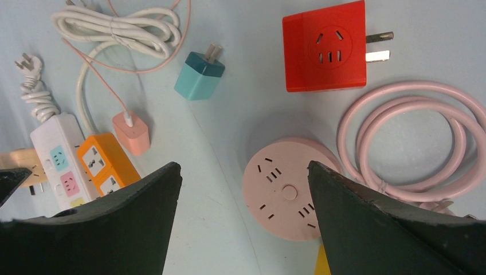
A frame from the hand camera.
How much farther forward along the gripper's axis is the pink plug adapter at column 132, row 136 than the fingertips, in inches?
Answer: The pink plug adapter at column 132, row 136 is 4.1 in ahead.
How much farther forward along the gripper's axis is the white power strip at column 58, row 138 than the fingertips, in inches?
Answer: The white power strip at column 58, row 138 is 5.7 in ahead.
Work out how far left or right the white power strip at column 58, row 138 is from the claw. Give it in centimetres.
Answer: 27.5 cm to the left to line up with the white power strip at column 58, row 138.
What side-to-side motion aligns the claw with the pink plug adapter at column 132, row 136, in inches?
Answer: Roughly 5.2 in to the left for the pink plug adapter at column 132, row 136.
